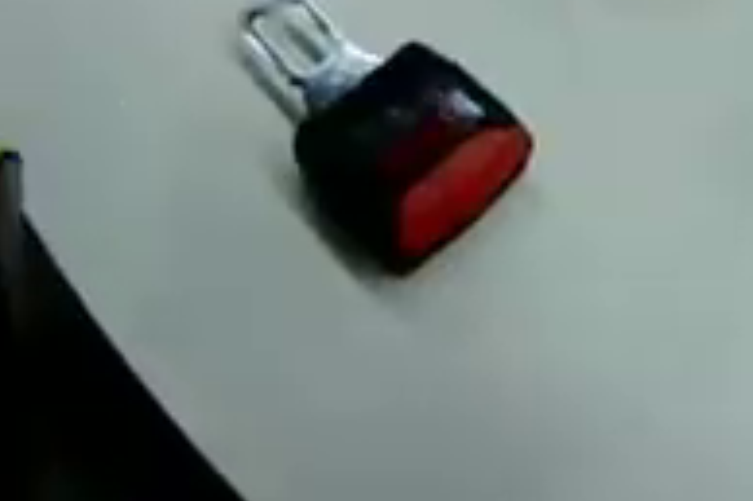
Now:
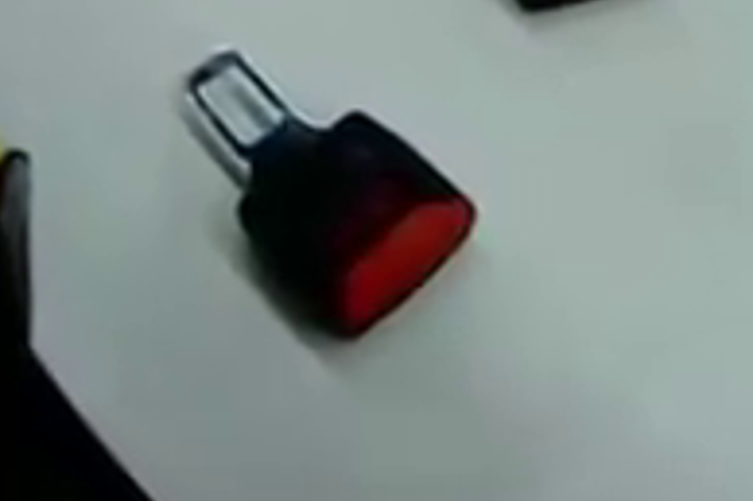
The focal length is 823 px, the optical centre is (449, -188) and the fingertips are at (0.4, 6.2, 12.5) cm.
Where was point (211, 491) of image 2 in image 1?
[260, 442]
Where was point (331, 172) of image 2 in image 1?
[386, 104]
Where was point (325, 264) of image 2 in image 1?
[380, 196]
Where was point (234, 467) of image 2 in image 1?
[281, 411]
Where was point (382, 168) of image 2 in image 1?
[438, 98]
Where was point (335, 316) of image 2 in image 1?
[390, 250]
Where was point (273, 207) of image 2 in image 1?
[327, 142]
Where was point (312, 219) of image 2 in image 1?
[367, 152]
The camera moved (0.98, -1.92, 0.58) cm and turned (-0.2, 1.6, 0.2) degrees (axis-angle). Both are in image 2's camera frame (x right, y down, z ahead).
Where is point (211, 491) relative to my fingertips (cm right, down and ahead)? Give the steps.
In image 1: (260, 442)
Lens distortion: too large to triangulate
Estimated depth ≈ 15.1 cm
Right of the camera ≈ -6.1 cm
Down from the camera ≈ 17.5 cm
From the fingertips = (right, down, depth) - fingertips = (-6.1, 17.5, 15.1) - (0.4, 6.2, 12.5) = (-6.5, 11.3, 2.6) cm
Between the fingers? no
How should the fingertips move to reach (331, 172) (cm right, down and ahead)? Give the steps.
In image 1: (386, 104)
Lens distortion: too large to triangulate
Estimated depth ≈ 19.8 cm
Right of the camera ≈ -3.1 cm
Down from the camera ≈ 9.4 cm
From the fingertips = (right, down, depth) - fingertips = (-3.1, 9.4, 19.8) - (0.4, 6.2, 12.5) = (-3.5, 3.2, 7.3) cm
Between the fingers? no
